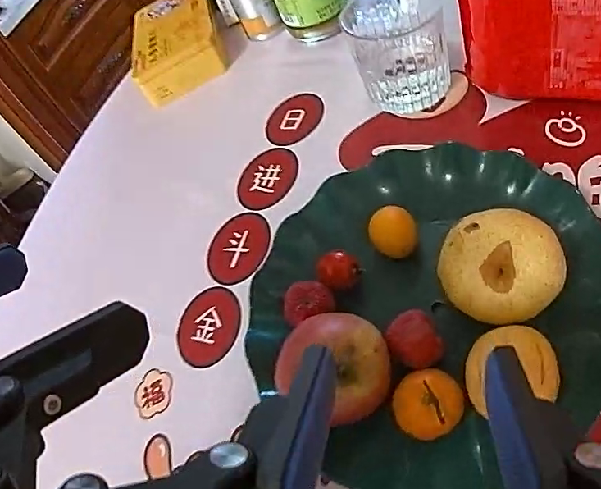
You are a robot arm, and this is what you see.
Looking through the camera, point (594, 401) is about 8.9 inches away.
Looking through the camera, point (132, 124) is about 21.7 inches away.
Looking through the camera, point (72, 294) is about 17.6 inches away.
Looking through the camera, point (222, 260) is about 15.7 inches away.
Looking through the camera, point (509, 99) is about 14.9 inches away.
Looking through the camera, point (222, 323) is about 14.5 inches away.
